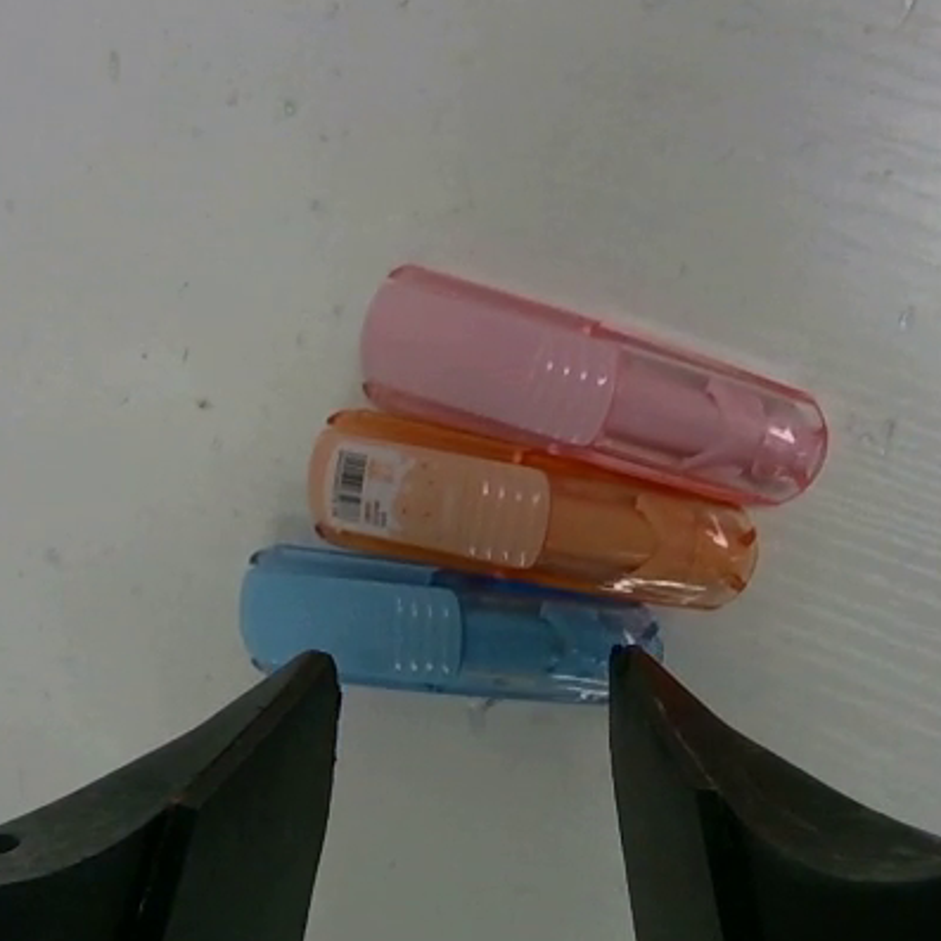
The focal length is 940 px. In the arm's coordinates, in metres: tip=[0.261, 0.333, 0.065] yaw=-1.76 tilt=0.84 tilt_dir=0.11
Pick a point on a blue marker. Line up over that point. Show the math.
Blue marker: at (401, 624)
Where the gripper would land: (523, 638)
Error right in the picture ≈ -0.024 m
Error up in the picture ≈ 0.002 m
Picture right, in the arm's axes = (cos(yaw), sin(yaw)) = (cos(-1.76), sin(-1.76)) = (-0.188, -0.982)
Picture up, in the arm's axes = (-sin(yaw), cos(yaw)) = (0.982, -0.188)
Move = error right × picture right + error up × picture up = -0.024 × (-0.188, -0.982) + 0.002 × (0.982, -0.188) = (0.006, 0.023) m
New position = tip + move = (0.261, 0.333) + (0.006, 0.023) = (0.267, 0.356) m
Distance to move = √(0.006² + 0.023²) = 0.024 m
Already lined up (within 0.02 m)? 0.024 ≥ 0.02, so no
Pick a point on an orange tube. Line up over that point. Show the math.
Orange tube: at (401, 487)
Where the gripper would land: (523, 638)
Error right in the picture ≈ -0.023 m
Error up in the picture ≈ 0.028 m
Picture right, in the arm's axes = (cos(yaw), sin(yaw)) = (cos(-1.76), sin(-1.76)) = (-0.188, -0.982)
Picture up, in the arm's axes = (-sin(yaw), cos(yaw)) = (0.982, -0.188)
Move = error right × picture right + error up × picture up = -0.023 × (-0.188, -0.982) + 0.028 × (0.982, -0.188) = (0.032, 0.017) m
New position = tip + move = (0.261, 0.333) + (0.032, 0.017) = (0.293, 0.350) m
Distance to move = √(0.032² + 0.017²) = 0.036 m
Already lined up (within 0.02 m)? 0.036 ≥ 0.02, so no
